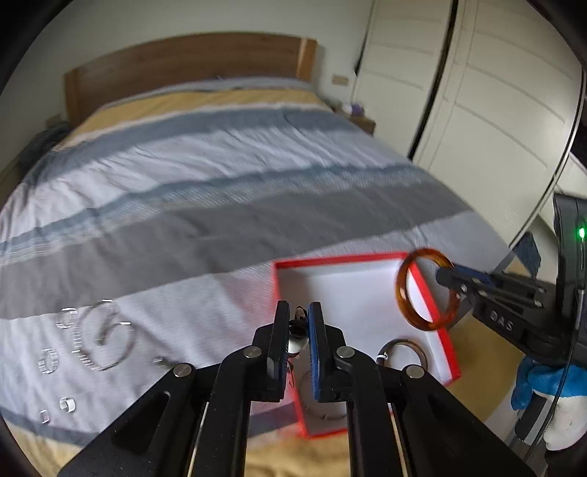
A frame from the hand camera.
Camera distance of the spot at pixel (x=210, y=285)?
275 mm
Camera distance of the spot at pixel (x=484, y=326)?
285 mm
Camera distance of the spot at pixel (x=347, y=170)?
555 mm
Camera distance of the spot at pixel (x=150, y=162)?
479 mm
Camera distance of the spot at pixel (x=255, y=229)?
359 mm
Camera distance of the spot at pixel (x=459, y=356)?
247 mm
